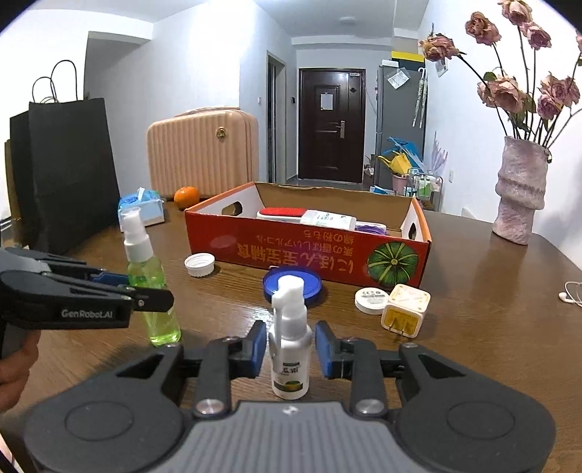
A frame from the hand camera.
If I drew a straight line from the side nozzle @ x=290, y=349 to the surface at x=143, y=134, how long would it be?
a. 3.77 m b. 8.20 m

a

Identify the one closer to the camera: the side nozzle @ x=290, y=349 or the surface at x=262, y=169.
a. the side nozzle @ x=290, y=349 b. the surface at x=262, y=169

a

In this picture, how far from the camera is the surface at x=211, y=325?
a. 0.25 m b. 0.98 m c. 0.40 m d. 0.62 m

a

how far apart the surface at x=211, y=325 and the surface at x=389, y=156
a. 1.37 m b. 2.89 m

b

Camera distance of the surface at x=402, y=153?
a. 4.10 m b. 2.50 m

b

Need the closer of the surface at x=368, y=97 and the surface at x=389, y=156 to the camera.
a. the surface at x=368, y=97 b. the surface at x=389, y=156

b

